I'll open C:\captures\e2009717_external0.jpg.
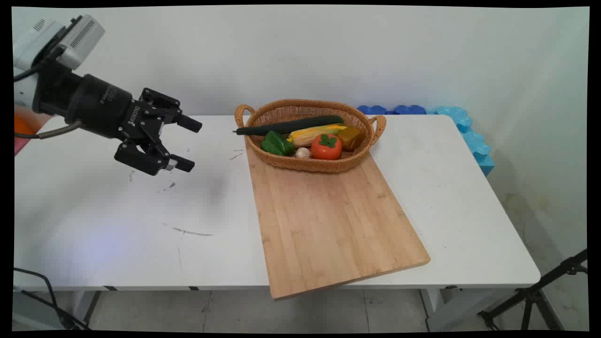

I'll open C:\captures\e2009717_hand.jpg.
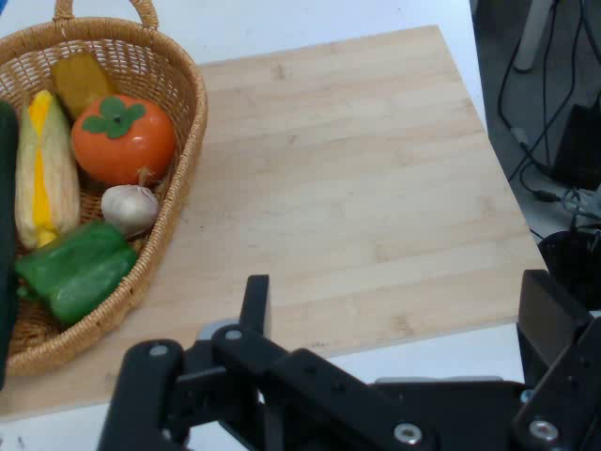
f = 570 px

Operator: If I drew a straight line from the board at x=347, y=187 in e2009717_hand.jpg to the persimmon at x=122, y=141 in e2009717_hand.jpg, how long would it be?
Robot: 21.0 centimeters
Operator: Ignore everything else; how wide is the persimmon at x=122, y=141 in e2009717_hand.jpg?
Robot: 8.9 centimeters
